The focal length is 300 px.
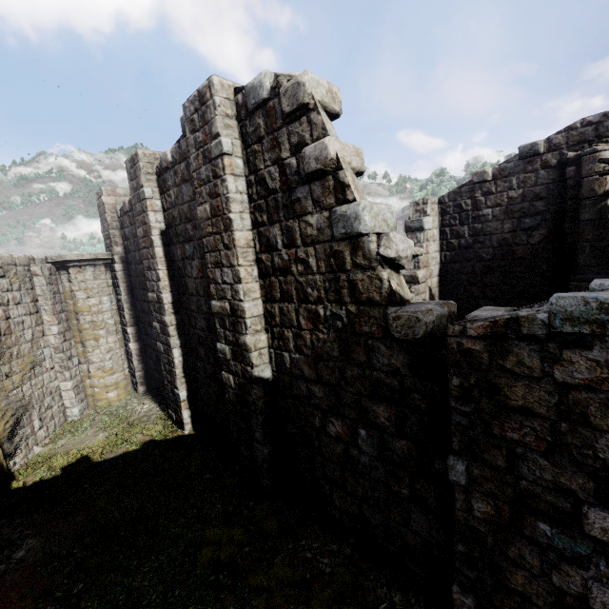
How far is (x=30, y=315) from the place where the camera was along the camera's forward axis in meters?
10.3

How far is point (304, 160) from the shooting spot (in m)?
4.55

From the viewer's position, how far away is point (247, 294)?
5.84m

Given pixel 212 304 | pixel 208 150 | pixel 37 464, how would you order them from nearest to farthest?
pixel 208 150, pixel 212 304, pixel 37 464

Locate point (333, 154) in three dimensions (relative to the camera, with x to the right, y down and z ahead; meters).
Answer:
(0.40, -2.07, 4.21)

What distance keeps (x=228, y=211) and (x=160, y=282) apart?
4365 mm

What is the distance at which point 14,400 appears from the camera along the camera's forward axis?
9.19 metres

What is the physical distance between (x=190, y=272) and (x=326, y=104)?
212 inches

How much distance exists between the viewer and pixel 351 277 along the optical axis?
4.39m

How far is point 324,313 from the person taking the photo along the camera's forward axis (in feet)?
16.1

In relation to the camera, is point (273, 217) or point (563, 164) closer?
point (273, 217)

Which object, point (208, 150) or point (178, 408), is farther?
point (178, 408)

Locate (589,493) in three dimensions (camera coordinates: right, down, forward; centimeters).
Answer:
(237, 157, 253)

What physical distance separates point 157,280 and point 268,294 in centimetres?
481

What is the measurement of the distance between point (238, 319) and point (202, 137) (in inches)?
140

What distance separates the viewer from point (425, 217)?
11469 mm

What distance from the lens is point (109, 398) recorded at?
12.5 metres

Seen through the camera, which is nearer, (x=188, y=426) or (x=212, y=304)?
(x=212, y=304)

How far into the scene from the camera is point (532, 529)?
2893 millimetres

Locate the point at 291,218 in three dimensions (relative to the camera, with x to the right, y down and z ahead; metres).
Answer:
(-0.21, -1.43, 5.06)

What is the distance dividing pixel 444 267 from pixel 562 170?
464 centimetres

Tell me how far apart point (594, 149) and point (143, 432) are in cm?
1583

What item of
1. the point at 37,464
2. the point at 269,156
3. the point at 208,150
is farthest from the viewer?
the point at 37,464
